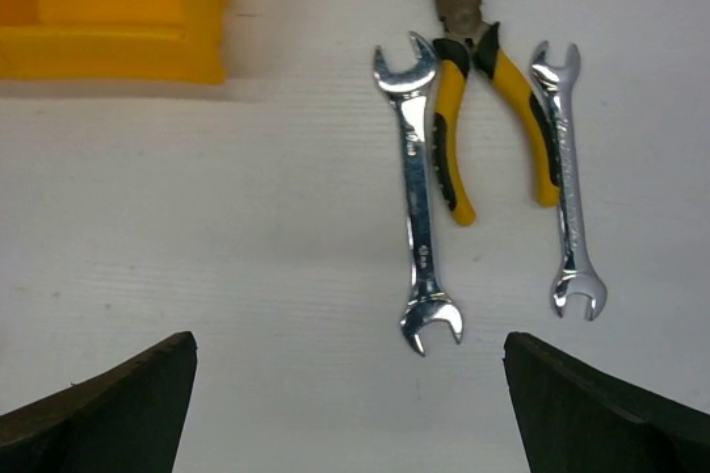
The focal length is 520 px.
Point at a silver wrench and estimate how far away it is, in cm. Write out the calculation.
Pixel: (576, 279)
Endpoints: (558, 67), (579, 294)
Size in the image = sqrt((579 - 558)^2 + (294 - 67)^2) = 228 px
Physical size: about 12.0 cm
Distance from the camera = focal length * physical size / size in the image = 520 * 12.0 / 228 = 27.4 cm
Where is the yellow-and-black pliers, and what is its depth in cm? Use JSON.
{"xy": [471, 40], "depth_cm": 25.8}
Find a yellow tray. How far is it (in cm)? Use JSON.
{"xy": [13, 12], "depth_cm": 25.3}
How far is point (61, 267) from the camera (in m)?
0.299
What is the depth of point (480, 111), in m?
0.272
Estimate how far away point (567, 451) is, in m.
0.107
